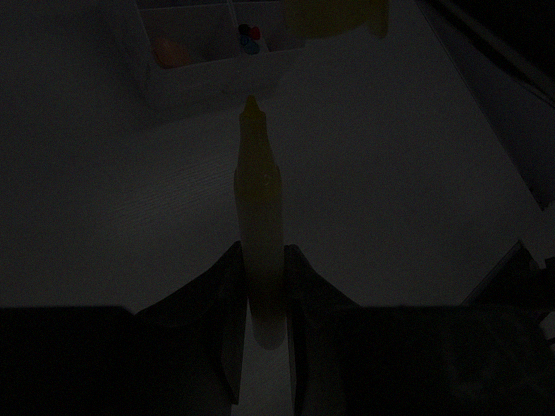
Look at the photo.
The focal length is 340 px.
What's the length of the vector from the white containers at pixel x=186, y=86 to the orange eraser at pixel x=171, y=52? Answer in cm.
5.3
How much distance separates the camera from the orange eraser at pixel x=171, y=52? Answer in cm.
29.7
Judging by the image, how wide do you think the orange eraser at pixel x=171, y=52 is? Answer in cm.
2.2
